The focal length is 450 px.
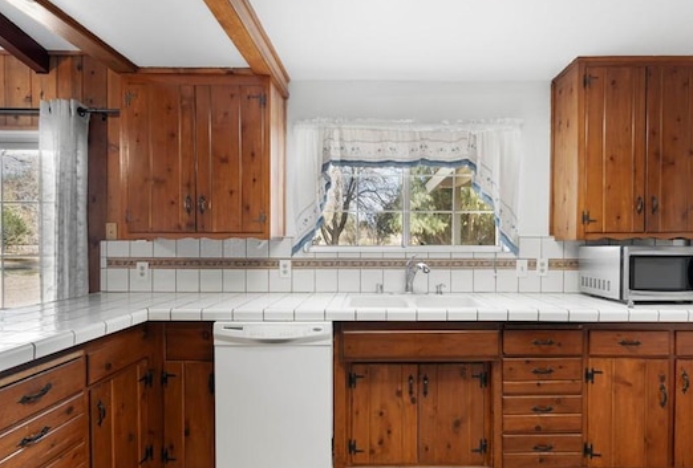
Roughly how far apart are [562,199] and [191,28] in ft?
7.35

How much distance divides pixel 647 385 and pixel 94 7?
3103mm

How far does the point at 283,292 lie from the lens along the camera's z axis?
2909 mm

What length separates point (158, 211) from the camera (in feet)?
8.73

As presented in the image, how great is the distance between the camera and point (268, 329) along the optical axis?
2.22 metres

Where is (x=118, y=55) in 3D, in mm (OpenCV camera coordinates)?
(-1194, -944, 2503)

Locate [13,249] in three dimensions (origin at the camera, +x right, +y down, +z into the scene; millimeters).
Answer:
(-1971, 98, 2831)

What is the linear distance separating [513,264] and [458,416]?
3.53 feet

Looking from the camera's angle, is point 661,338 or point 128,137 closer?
point 661,338

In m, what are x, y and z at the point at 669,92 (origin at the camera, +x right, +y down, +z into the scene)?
(1.82, -0.80, 2.45)

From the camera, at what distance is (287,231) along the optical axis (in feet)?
9.69

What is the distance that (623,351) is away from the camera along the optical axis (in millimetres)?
2162

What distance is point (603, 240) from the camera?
9.14ft

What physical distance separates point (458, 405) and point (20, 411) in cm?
182

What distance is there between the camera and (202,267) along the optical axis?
2.94 m

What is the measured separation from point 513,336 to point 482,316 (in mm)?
200

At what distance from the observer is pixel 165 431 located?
232cm

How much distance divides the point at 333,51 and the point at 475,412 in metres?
2.07

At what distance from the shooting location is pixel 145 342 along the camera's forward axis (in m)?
2.29

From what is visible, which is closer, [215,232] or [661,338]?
[661,338]

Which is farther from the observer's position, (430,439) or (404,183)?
(404,183)
